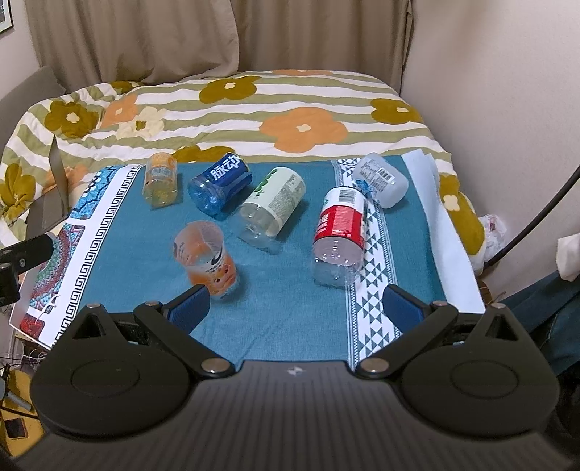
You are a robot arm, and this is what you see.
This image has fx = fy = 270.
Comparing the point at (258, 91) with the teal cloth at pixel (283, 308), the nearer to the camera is the teal cloth at pixel (283, 308).
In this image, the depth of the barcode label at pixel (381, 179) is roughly 15.1 in.
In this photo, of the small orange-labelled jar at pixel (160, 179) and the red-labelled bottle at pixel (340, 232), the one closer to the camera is the red-labelled bottle.
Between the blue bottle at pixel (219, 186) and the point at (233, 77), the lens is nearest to the blue bottle at pixel (219, 186).
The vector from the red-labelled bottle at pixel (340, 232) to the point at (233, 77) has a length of 44.8 in.
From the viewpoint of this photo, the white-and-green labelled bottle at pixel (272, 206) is 13.5 in away.
